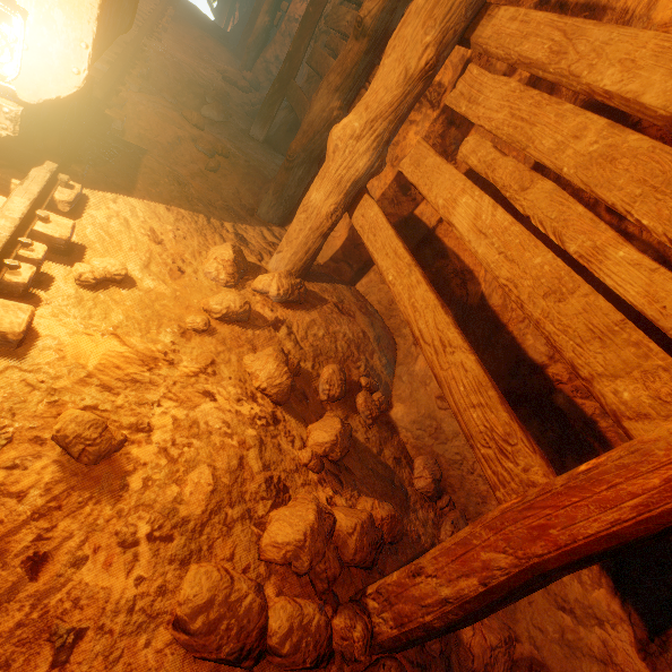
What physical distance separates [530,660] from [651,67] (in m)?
2.58

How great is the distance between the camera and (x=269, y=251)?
142 inches

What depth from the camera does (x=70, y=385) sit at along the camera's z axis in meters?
1.61

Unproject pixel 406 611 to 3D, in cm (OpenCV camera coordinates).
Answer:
(26, 102, 135)

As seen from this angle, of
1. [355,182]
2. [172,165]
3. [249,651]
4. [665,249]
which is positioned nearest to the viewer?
[249,651]

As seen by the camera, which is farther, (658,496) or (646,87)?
(646,87)

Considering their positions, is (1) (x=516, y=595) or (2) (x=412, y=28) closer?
(1) (x=516, y=595)

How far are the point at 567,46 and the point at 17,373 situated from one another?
2.86 m

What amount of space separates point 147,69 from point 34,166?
3590 millimetres

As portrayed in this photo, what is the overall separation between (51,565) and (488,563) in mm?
1382

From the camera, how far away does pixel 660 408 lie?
1.11 m

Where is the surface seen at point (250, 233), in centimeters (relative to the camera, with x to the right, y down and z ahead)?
(-86, -104, 365)

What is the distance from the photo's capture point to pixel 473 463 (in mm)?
2402

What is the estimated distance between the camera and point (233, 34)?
39.8 feet

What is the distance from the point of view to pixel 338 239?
12.6ft

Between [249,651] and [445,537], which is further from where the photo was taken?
[445,537]

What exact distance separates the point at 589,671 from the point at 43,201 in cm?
358

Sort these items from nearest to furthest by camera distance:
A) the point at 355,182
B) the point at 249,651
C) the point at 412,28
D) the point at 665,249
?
1. the point at 249,651
2. the point at 665,249
3. the point at 412,28
4. the point at 355,182

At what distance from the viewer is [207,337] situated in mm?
2319

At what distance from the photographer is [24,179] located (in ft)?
6.76

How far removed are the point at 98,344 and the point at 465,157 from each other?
88.5 inches

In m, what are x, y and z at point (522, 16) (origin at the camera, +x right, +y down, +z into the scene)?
(1.02, -1.75, 1.94)

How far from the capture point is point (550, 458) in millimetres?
2051
